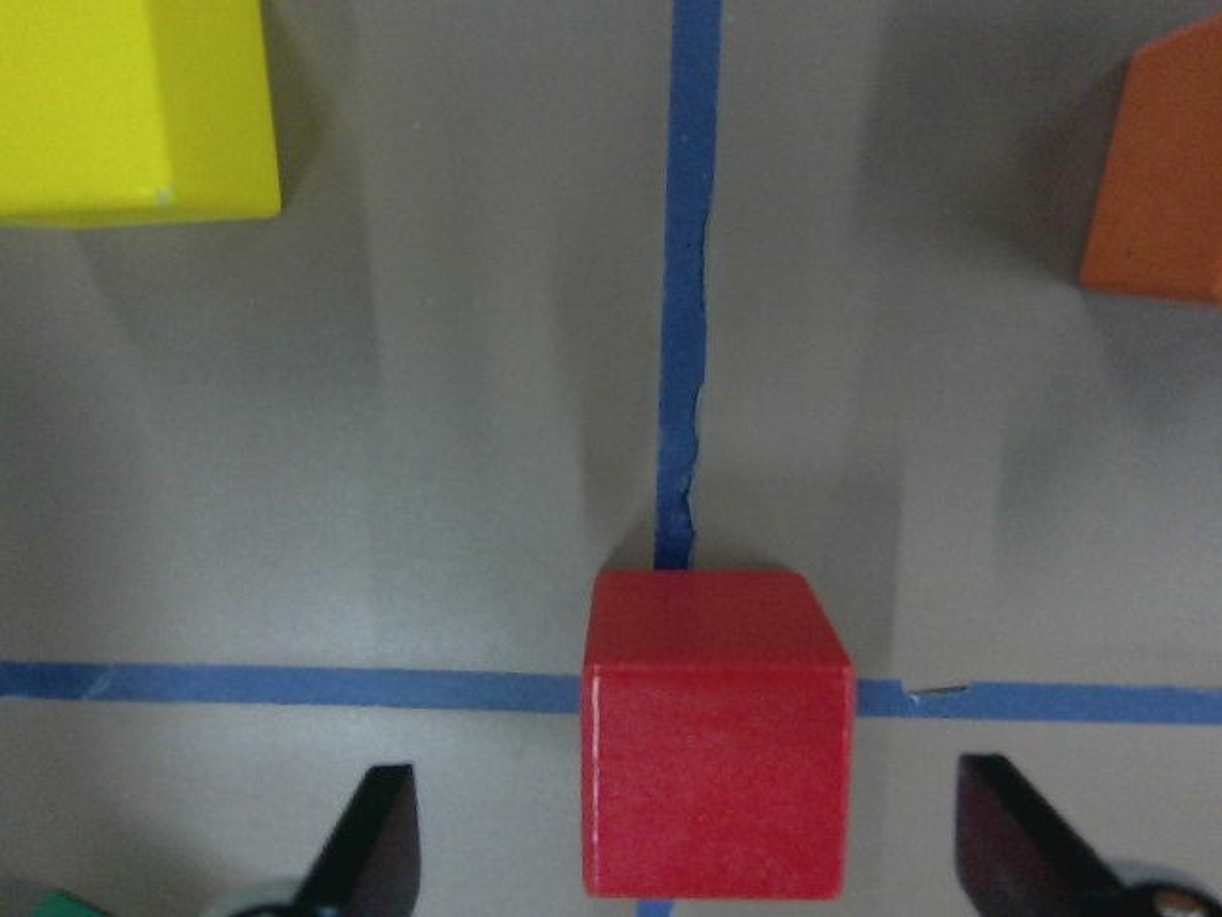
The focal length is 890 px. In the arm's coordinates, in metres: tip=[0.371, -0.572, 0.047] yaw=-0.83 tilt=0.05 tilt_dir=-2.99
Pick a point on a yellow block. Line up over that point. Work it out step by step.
Yellow block: pixel (134, 100)
Spot straight below the gripper: (680, 778)
Gap right in the image ≈ -0.084 m
Gap up in the image ≈ 0.117 m
Image right, in the arm's axes = (cos(yaw), sin(yaw)) = (cos(-0.83), sin(-0.83)) = (0.675, -0.738)
Image up, in the arm's axes = (-sin(yaw), cos(yaw)) = (0.738, 0.675)
Move = gap right × image right + gap up × image up = -0.084 × (0.675, -0.738) + 0.117 × (0.738, 0.675) = (0.030, 0.141) m
New position = tip + move = (0.371, -0.572) + (0.030, 0.141) = (0.401, -0.431) m
Length of the move = √(0.030² + 0.141²) = 0.144 m
Already lined up (within 0.02 m)? 0.144 ≥ 0.02, so no
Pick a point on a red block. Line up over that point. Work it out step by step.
Red block: pixel (718, 686)
Spot straight below the gripper: (680, 778)
Gap right in the image ≈ 0.007 m
Gap up in the image ≈ 0.017 m
Image right, in the arm's axes = (cos(yaw), sin(yaw)) = (cos(-0.83), sin(-0.83)) = (0.675, -0.738)
Image up, in the arm's axes = (-sin(yaw), cos(yaw)) = (0.738, 0.675)
Move = gap right × image right + gap up × image up = 0.007 × (0.675, -0.738) + 0.017 × (0.738, 0.675) = (0.017, 0.006) m
New position = tip + move = (0.371, -0.572) + (0.017, 0.006) = (0.388, -0.566) m
Length of the move = √(0.017² + 0.006²) = 0.018 m
Already lined up (within 0.02 m)? 0.018 < 0.02, so yes
